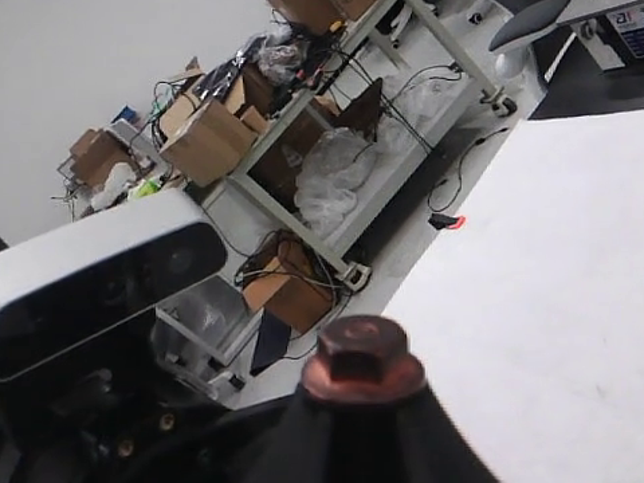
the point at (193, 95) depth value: 251.4 cm
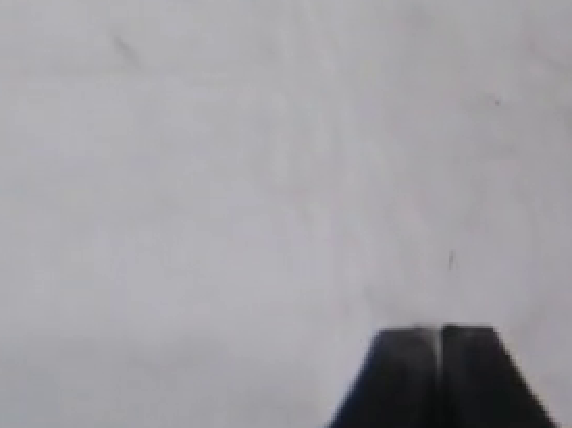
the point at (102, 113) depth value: 31.0 cm
